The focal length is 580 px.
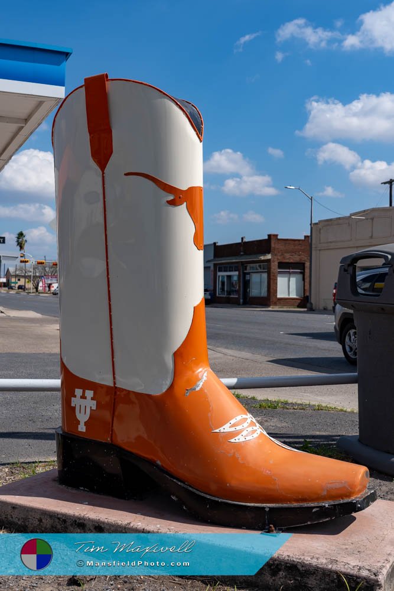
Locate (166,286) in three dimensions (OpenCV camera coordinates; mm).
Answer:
(-101, -31, 1933)

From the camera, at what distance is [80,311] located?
2076 millimetres

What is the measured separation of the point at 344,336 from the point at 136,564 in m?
8.39

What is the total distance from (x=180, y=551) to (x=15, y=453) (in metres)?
1.91

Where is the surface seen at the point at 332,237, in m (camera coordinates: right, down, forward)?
(8.57, -3.63, 36.34)

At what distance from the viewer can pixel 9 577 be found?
1.80m

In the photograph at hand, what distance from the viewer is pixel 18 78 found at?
9.47 metres

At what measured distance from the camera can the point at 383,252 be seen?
293 centimetres

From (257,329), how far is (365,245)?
1968 cm

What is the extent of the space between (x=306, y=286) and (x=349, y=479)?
4143 centimetres

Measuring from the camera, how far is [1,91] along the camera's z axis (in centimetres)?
941

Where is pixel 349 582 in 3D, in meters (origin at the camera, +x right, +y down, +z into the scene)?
(0.42, 0.79, 1.58)

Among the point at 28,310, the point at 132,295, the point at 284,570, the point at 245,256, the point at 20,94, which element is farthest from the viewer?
the point at 245,256

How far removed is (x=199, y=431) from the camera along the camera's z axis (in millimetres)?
1847

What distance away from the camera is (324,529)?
1830 mm

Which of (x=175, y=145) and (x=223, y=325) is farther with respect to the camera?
(x=223, y=325)

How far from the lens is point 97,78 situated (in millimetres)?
1926

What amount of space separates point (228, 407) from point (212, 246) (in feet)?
163

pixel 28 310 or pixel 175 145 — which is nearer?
pixel 175 145

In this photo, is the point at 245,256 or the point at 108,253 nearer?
the point at 108,253

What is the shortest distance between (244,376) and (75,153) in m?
5.87

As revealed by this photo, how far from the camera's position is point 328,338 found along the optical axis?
45.4 feet

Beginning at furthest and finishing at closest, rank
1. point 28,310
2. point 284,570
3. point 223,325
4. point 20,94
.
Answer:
1. point 28,310
2. point 223,325
3. point 20,94
4. point 284,570
